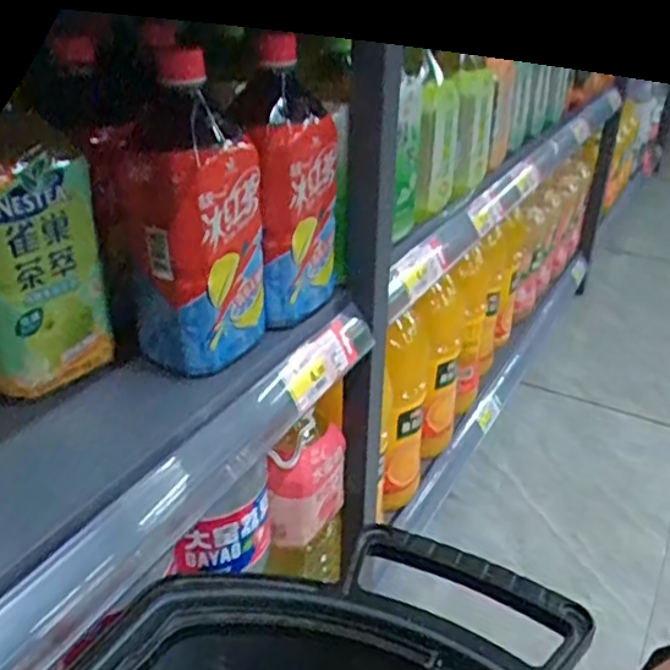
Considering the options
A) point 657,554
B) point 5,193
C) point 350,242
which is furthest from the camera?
point 657,554

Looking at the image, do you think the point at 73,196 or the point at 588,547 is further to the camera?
the point at 588,547

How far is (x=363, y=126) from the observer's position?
55.8 cm

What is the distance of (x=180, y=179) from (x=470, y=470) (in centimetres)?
85.5

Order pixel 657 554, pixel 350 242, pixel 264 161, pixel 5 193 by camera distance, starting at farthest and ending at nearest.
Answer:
pixel 657 554 → pixel 350 242 → pixel 264 161 → pixel 5 193

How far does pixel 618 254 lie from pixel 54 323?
1701 millimetres

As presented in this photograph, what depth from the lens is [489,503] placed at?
1.14m

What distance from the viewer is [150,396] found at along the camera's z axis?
515 millimetres

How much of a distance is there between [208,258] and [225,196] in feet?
0.14

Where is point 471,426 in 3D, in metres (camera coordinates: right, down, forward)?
(0.219, 0.146, 1.147)

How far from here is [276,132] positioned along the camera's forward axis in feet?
1.69

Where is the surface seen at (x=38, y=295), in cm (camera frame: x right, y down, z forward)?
(-19.0, -2.6, 45.9)

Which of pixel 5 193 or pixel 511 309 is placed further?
pixel 511 309

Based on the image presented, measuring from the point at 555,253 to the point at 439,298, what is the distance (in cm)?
63.7

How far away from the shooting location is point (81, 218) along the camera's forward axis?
0.47 meters

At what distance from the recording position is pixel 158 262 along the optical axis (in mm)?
476

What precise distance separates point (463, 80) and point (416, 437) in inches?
16.93

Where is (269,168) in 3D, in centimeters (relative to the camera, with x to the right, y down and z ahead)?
(-4.7, -12.0, 51.6)

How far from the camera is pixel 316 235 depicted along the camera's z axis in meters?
0.57

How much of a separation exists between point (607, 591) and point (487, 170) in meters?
0.60

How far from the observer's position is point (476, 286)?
1056 millimetres

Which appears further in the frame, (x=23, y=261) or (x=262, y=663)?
(x=262, y=663)

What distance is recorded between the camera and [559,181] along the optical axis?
1395 mm
